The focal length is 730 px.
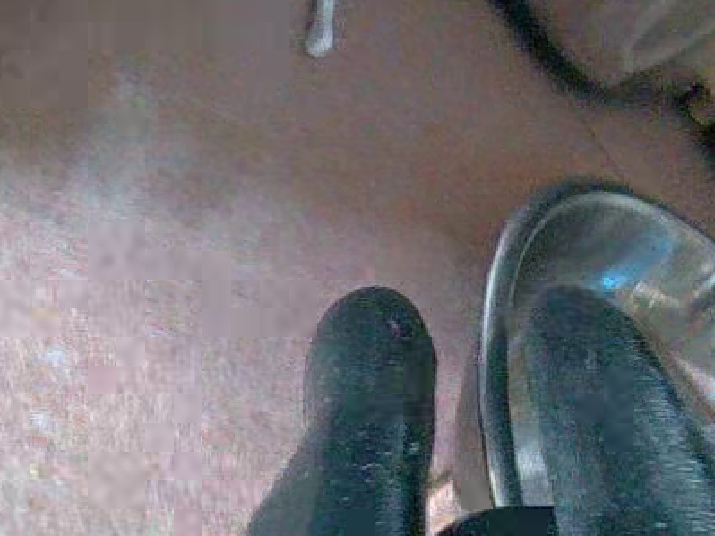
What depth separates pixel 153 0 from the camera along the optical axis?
0.467 ft

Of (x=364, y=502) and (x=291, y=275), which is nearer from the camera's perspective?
(x=364, y=502)

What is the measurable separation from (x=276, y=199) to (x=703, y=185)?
21.2 centimetres

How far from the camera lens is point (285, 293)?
129 mm

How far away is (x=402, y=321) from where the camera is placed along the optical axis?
91mm

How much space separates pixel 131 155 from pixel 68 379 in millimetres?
40

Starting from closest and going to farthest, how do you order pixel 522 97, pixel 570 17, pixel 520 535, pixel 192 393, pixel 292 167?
pixel 520 535, pixel 192 393, pixel 292 167, pixel 522 97, pixel 570 17

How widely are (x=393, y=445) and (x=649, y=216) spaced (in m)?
0.139

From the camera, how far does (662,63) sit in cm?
26.6

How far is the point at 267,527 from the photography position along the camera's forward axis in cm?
6.4

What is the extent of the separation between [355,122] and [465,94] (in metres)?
0.046

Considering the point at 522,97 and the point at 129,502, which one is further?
the point at 522,97

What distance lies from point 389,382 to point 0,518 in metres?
0.052

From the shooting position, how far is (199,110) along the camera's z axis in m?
0.137

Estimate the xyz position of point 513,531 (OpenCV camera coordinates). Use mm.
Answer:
(19, 31, 83)

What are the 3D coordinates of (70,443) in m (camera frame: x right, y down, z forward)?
(-0.038, 0.024, 0.099)

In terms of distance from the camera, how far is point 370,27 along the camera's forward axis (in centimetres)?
18.0

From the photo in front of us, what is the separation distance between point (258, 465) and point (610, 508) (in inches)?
2.51

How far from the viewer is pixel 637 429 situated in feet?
0.211

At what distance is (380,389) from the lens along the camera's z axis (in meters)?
0.077

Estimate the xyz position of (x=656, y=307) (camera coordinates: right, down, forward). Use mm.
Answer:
(85, 11, 195)

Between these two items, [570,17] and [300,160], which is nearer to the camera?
[300,160]

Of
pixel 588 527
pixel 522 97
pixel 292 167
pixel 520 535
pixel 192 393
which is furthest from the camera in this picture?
pixel 522 97
